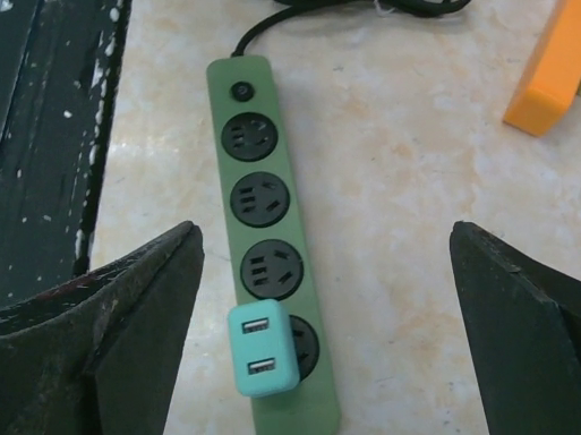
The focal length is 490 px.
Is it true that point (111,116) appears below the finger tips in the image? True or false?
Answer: False.
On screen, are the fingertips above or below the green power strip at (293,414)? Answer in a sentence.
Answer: The fingertips appear above the green power strip at (293,414) in the image.
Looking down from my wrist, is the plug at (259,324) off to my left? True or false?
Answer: true
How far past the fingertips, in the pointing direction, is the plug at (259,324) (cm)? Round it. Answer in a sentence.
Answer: For the fingertips to be even with the plug at (259,324), the arm must advance 1 cm.
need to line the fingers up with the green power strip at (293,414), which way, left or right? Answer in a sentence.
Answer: Horizontally, the green power strip is offset from the gripper to the left.
